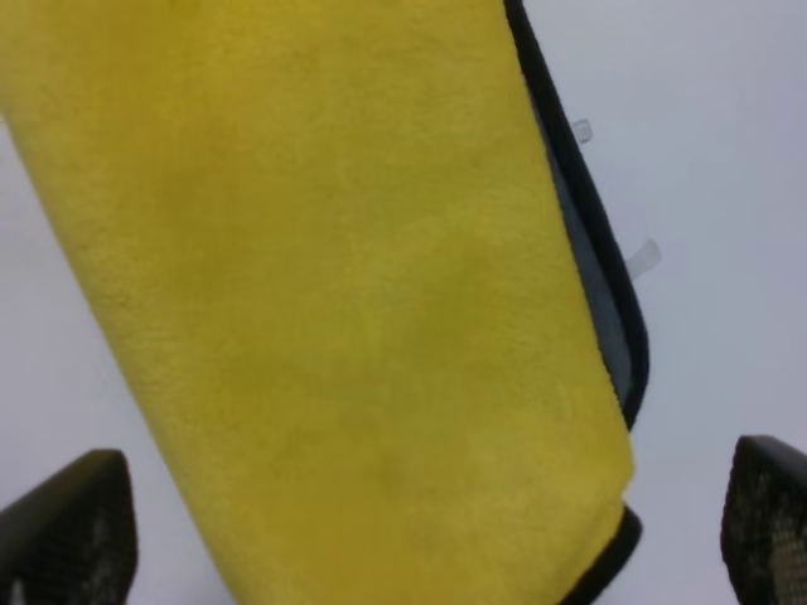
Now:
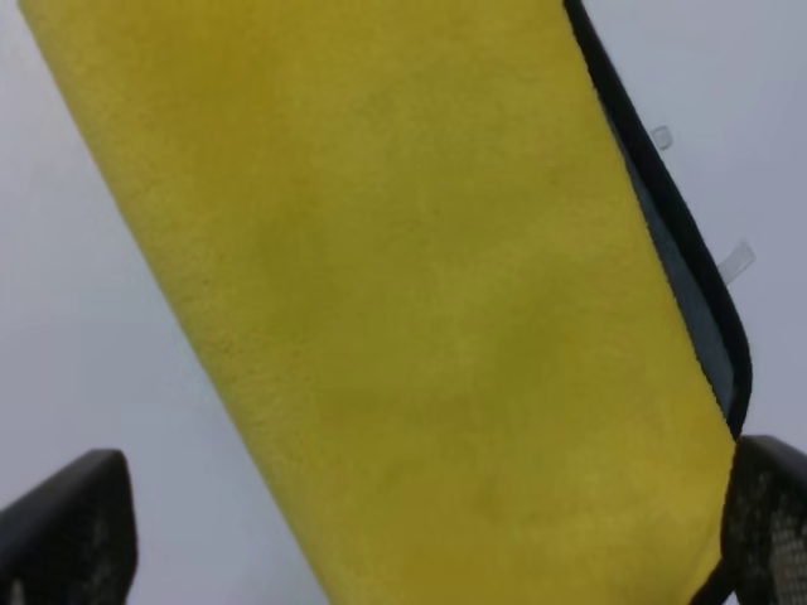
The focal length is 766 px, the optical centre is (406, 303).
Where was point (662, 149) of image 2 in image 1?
[582, 142]
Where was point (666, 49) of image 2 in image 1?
[594, 43]
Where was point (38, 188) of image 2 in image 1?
out of view
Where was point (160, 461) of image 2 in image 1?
[45, 419]
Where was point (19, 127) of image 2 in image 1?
out of view
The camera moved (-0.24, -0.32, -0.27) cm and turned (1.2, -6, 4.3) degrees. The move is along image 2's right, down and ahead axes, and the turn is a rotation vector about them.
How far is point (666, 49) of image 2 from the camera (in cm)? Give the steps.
In image 1: (594, 43)
Lens distortion: small
Without the rotation = (594, 43) rotated by (-1.2, 6, -4.3) degrees = (660, 36)
Disparity in y = 36 - 49 = -13 px
Pixels from centre = 36 - 303 = -267 px
Depth = (focal length · move down - pixels from centre · move ahead) / disparity = (766 · (-0.32) - (-267) · (-0.27)) / (-13) = (-245.12 - 72.09) / (-13) = -317.21 / (-13) = 24.4 cm
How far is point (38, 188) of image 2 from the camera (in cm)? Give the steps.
In image 1: out of view, so can't triangulate
Estimated depth ≈ 21.9 cm
